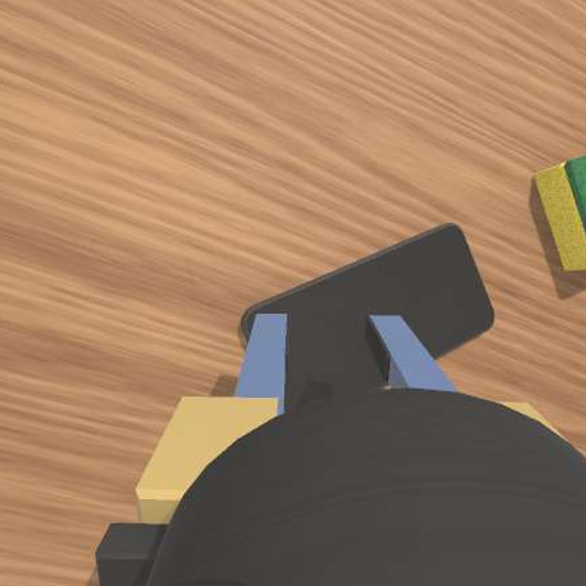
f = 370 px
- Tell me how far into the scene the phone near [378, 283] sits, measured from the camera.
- 8.3 in
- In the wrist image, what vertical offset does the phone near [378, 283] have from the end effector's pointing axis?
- 0.1 in up
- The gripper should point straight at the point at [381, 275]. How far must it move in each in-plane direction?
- 1.4 in right / 0.3 in up
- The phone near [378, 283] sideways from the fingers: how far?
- 1.3 in right
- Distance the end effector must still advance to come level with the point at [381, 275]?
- 2.2 in
